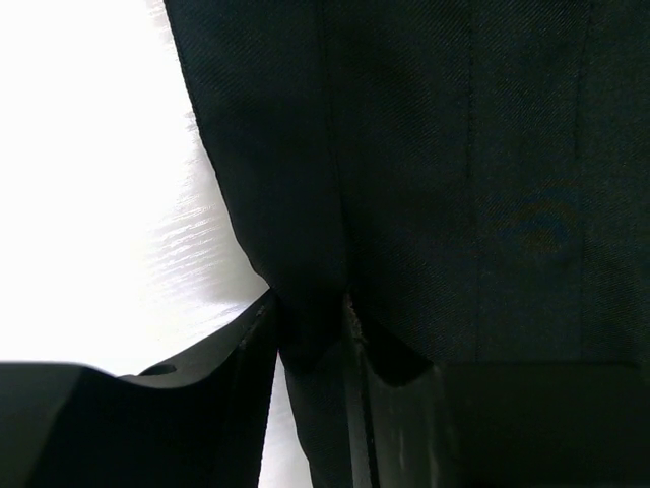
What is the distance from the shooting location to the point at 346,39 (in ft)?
0.39

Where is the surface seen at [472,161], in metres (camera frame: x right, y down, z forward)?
(0.050, -0.029, 0.135)

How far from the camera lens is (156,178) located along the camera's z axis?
12.9 centimetres

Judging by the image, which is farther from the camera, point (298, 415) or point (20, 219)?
point (298, 415)

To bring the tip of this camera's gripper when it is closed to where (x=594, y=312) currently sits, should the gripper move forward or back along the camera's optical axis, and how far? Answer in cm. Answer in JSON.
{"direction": "forward", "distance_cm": 2.1}

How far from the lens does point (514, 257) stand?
0.15 meters

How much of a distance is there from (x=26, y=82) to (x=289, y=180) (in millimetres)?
80

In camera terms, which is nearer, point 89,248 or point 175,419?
point 175,419

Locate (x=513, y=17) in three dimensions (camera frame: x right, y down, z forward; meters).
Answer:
(0.058, -0.071, 0.122)

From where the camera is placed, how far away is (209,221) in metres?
0.14

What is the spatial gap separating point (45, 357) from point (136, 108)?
0.10 m

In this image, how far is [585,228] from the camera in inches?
6.17

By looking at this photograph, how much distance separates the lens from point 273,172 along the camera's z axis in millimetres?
128

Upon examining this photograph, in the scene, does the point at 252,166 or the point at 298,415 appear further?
the point at 298,415

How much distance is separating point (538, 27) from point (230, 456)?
0.15m

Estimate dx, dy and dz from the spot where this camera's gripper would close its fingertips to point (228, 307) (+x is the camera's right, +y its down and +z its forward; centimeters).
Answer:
(-3.1, 0.6, 0.2)

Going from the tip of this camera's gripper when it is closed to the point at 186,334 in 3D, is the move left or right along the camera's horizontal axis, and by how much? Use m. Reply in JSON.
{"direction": "left", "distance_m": 0.047}

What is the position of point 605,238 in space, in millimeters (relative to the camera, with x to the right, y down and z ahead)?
(113, -4, 158)

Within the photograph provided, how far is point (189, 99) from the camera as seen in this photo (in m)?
0.12

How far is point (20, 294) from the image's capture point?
0.14 metres

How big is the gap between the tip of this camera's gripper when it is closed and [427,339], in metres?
0.05

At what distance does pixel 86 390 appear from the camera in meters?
0.03

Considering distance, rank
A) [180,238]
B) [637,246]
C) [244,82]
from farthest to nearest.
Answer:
[637,246], [180,238], [244,82]

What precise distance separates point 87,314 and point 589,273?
197 mm

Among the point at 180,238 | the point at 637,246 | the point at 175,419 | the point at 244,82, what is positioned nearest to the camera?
the point at 175,419

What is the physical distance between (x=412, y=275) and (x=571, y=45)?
93 millimetres

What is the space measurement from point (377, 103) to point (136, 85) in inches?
2.89
